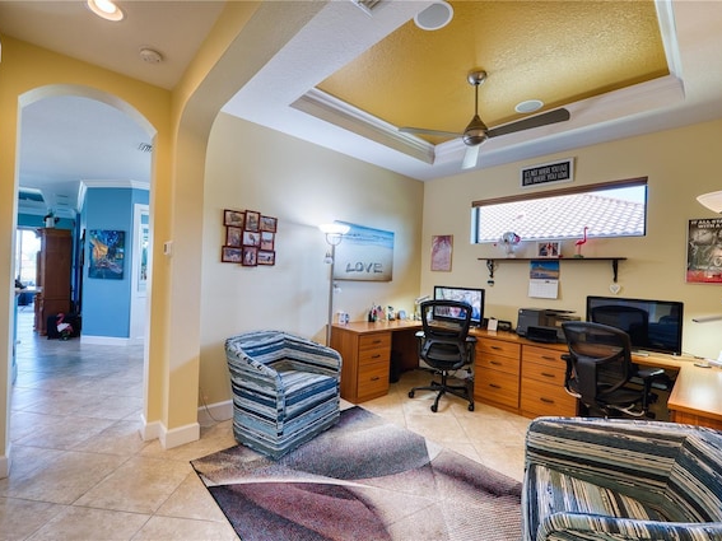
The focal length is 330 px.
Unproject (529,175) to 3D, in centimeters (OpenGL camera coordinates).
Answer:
(189, 108, -380)

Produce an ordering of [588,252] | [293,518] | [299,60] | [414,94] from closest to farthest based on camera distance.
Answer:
[293,518] → [299,60] → [414,94] → [588,252]

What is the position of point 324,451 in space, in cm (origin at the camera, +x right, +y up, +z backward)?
(-28, -134, -246)

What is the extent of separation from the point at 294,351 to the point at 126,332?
13.8ft

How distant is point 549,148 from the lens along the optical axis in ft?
11.5

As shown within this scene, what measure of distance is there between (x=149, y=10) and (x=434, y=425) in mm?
3493

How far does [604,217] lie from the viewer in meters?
3.37

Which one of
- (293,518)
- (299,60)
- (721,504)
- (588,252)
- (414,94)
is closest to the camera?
(721,504)

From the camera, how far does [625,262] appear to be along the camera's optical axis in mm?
3196

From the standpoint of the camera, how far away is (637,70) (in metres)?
2.49

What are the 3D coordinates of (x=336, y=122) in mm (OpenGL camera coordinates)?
(-234, 1394, -3132)

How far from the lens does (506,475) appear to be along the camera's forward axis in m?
2.27

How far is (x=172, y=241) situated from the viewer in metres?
2.38

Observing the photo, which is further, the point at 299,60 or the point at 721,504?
the point at 299,60

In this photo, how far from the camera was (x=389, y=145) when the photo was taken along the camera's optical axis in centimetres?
360

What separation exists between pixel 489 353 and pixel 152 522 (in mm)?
3085

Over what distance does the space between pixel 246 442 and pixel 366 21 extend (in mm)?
2877

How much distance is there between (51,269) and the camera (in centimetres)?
614

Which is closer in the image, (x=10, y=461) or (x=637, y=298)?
(x=10, y=461)

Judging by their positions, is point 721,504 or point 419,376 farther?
point 419,376

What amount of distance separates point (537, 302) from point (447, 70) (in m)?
2.57

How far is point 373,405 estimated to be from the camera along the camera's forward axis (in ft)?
11.0

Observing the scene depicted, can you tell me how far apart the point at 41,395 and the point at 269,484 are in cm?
288
